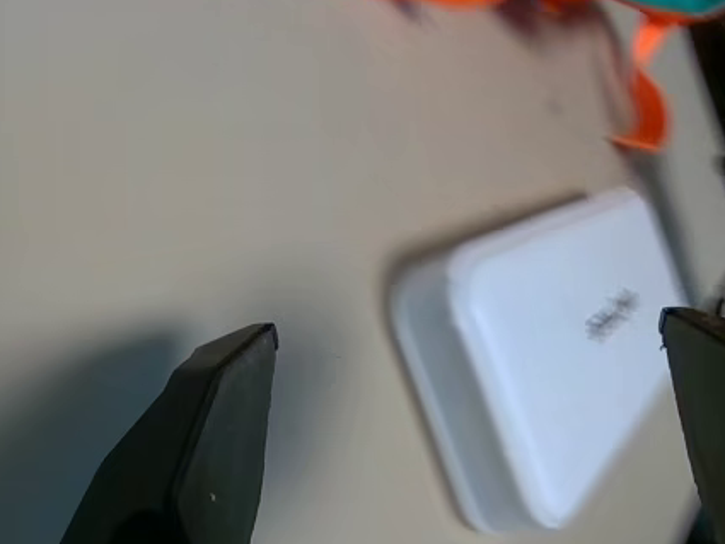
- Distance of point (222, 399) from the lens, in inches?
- 3.8 in
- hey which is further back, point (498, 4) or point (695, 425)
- Point (498, 4)
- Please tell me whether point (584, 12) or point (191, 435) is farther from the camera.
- Point (584, 12)
